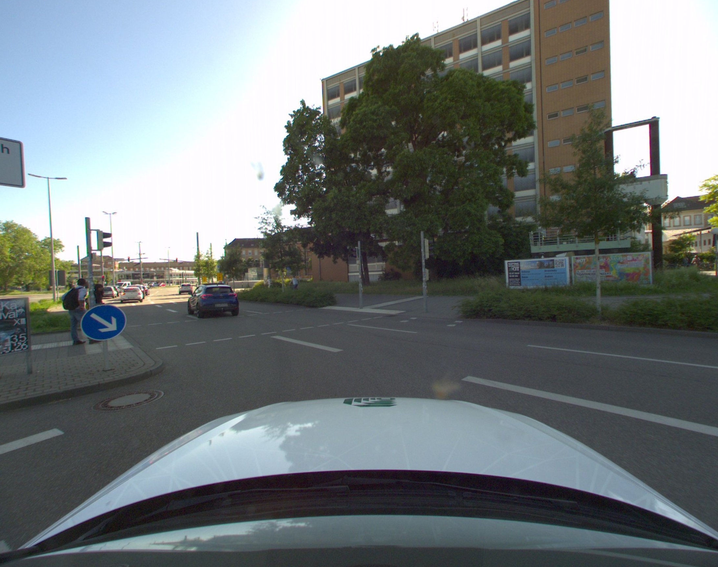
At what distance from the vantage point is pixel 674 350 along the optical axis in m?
6.05

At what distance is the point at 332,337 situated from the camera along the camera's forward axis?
8.71m

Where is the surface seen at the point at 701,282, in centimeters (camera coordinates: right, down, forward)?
(1704, -7, 1550)

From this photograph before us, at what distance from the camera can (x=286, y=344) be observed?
794cm

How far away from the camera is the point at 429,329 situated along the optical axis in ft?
31.7

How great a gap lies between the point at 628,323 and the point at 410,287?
48.3 ft

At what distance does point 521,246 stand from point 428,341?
2256 centimetres

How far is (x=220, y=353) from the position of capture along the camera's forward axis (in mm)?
7154

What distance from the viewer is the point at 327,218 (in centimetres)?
2219

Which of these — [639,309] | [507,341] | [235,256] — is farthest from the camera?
[235,256]

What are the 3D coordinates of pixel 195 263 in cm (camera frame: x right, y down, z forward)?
(-2610, -314, 5109)

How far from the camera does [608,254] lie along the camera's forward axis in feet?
53.8

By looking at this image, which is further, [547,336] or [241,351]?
[547,336]

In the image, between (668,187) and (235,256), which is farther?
(235,256)

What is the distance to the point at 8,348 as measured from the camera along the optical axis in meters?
8.53

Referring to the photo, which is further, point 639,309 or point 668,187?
point 668,187

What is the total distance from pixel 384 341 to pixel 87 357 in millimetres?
6342

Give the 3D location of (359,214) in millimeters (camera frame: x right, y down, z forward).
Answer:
(33, -4728, 21929)

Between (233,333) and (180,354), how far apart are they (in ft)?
8.96

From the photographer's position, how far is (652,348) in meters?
6.23

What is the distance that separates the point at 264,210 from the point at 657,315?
2165cm

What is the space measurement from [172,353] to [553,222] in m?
11.0

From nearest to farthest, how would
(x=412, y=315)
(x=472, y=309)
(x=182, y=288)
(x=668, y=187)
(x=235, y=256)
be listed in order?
(x=472, y=309)
(x=412, y=315)
(x=668, y=187)
(x=235, y=256)
(x=182, y=288)
